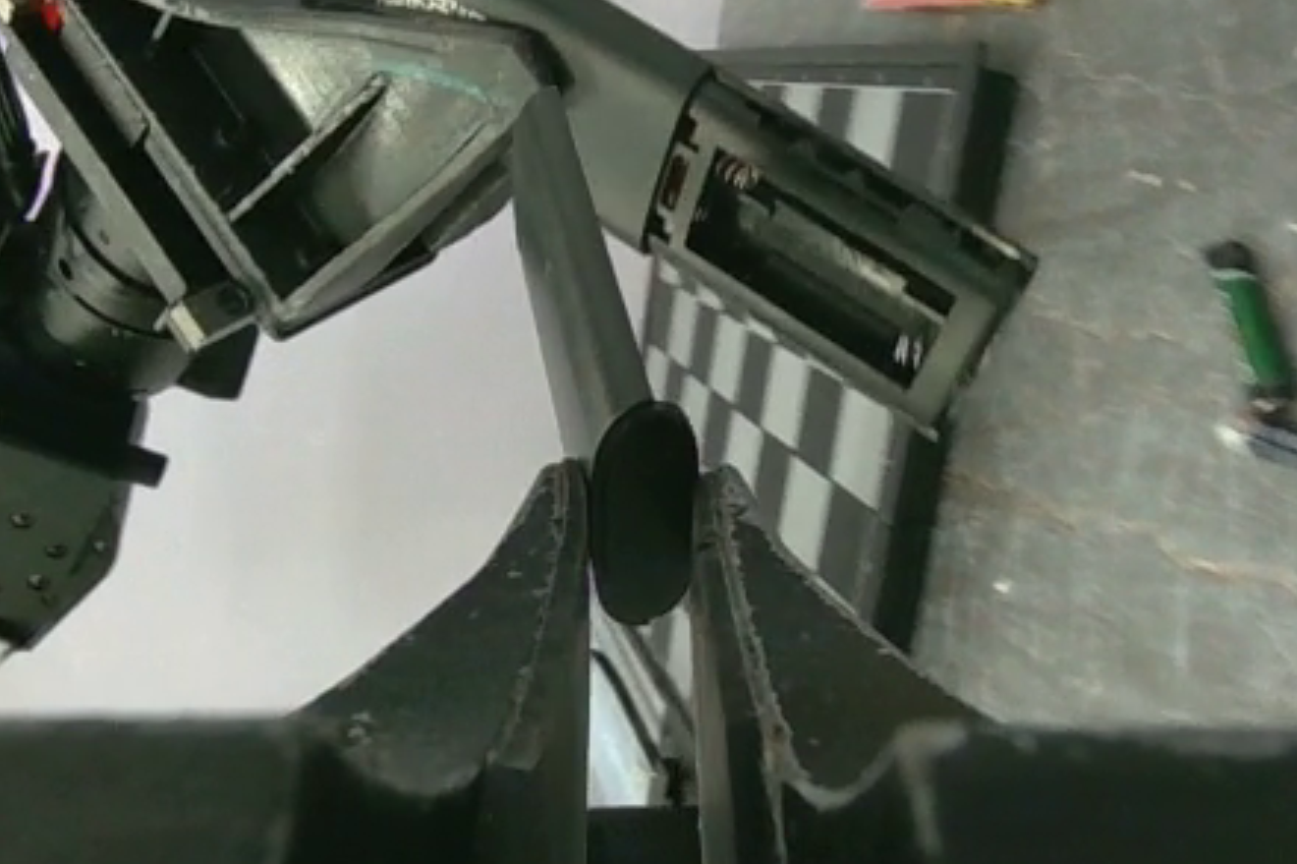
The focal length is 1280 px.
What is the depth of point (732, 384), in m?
0.568
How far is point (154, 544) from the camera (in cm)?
77.7
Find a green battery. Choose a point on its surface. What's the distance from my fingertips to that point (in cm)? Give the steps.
Where the fingertips would meet: pixel (646, 490), depth: about 15.0 cm
Green battery: pixel (1224, 260), depth: about 30.2 cm
Ahead = object depth - fingertip depth = 30.2 - 15.0 = 15.2 cm
Right of the fingertips: about 13.6 cm
Down from the fingertips: about -3.7 cm
Straight-line distance = sqrt(ahead^2 + right^2 + down^2) = sqrt(15.2^2 + 13.6^2 + (-3.7)^2) = 20.7 cm
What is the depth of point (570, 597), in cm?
10.3
